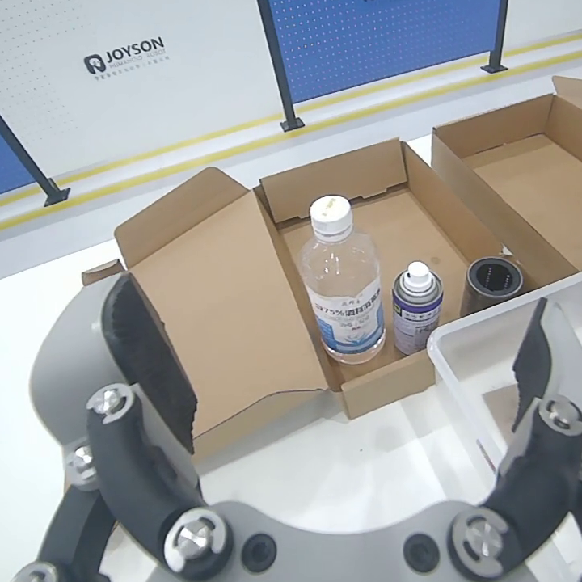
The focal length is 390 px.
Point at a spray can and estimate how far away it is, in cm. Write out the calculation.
Pixel: (417, 288)
Opposite edges: (393, 308), (440, 308)
Size in the image = 440 - 393 = 47 px
Actual size ~ 4.1 cm
Depth = focal length * actual size / size in the image = 390 * 4.1 / 47 = 34.0 cm
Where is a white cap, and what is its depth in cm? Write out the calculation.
Pixel: (331, 213)
Opposite edges: (310, 217), (352, 217)
Size in the image = 352 - 310 = 42 px
Actual size ~ 3.0 cm
Depth = focal length * actual size / size in the image = 390 * 3.0 / 42 = 27.9 cm
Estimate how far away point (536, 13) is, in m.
2.430
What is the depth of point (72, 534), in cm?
7.2
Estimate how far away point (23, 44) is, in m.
1.740
